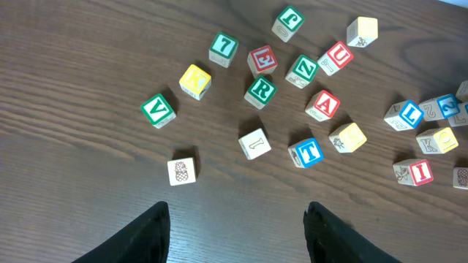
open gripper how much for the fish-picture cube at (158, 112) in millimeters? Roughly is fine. 30
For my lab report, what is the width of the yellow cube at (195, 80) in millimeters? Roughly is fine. 34
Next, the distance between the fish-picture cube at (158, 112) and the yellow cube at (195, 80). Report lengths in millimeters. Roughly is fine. 60
